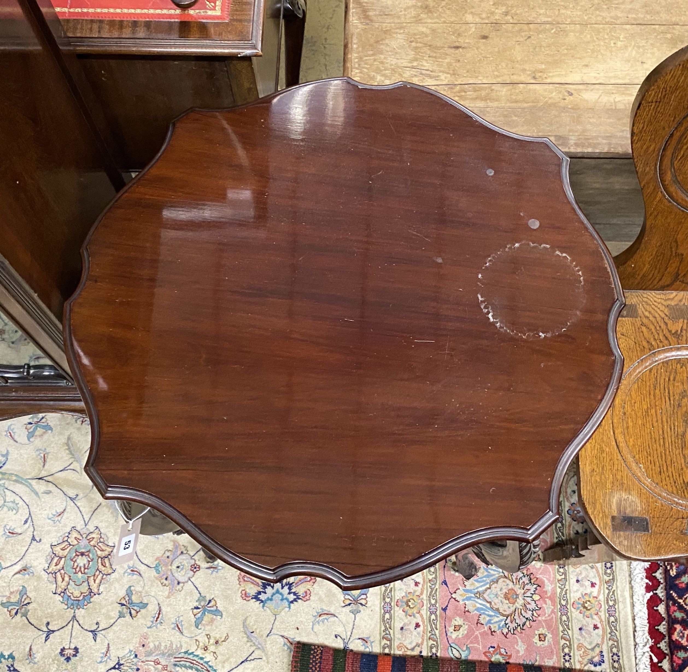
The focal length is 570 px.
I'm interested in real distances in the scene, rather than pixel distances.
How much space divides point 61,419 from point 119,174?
0.61 m

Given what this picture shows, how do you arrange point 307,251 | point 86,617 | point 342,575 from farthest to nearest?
1. point 86,617
2. point 307,251
3. point 342,575

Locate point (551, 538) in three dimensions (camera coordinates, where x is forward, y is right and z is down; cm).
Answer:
(107, 39, 38)

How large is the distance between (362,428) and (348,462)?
0.15 ft

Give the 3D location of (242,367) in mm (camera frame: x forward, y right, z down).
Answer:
(775, -138, 43)

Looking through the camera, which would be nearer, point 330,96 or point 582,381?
point 582,381

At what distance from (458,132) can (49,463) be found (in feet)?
3.81

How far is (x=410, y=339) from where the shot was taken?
31.2 inches

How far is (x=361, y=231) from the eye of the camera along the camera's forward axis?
85cm

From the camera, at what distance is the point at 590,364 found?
0.78 metres

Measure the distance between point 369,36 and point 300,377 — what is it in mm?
921

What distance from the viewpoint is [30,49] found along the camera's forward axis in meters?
0.80

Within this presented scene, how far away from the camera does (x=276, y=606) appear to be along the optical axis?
49.0 inches

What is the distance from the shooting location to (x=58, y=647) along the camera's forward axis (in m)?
1.21

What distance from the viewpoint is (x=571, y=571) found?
129 cm

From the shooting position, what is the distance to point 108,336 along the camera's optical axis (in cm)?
79

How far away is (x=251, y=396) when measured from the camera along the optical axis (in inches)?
30.0

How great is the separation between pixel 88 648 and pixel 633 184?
5.19ft

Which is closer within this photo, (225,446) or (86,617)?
(225,446)

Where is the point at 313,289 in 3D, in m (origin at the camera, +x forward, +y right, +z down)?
(0.82, -0.04, -0.07)

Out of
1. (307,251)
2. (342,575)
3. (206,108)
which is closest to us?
(342,575)

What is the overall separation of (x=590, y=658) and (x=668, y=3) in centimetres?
146
